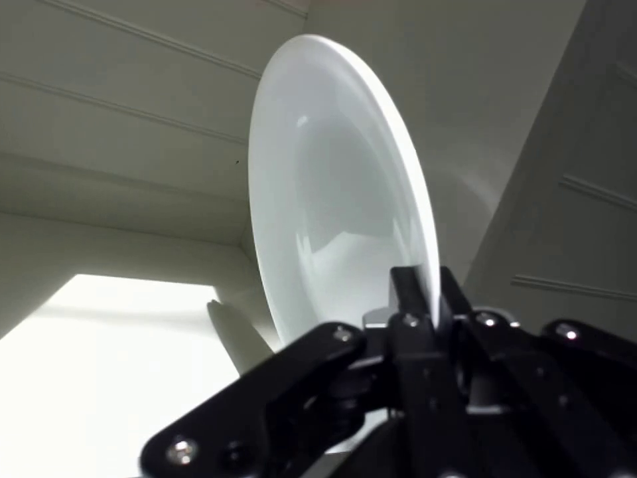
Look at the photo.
### How far does the camera sit from the white plate at <337, 180>?
Around 23.7 centimeters

### How far does the camera sit from the point at <91, 157>?
Around 42.7 centimeters

### How far does the camera sit from the point at <434, 201>?
Around 28.2 centimeters

### How far does the camera sit from the point at <40, 52>?
Around 38.6 centimeters

### How far does the camera sit from the point at <154, 99>?
Around 43.3 centimeters

### How far does the camera sit from the point at <549, 55>?
Around 22.8 centimeters

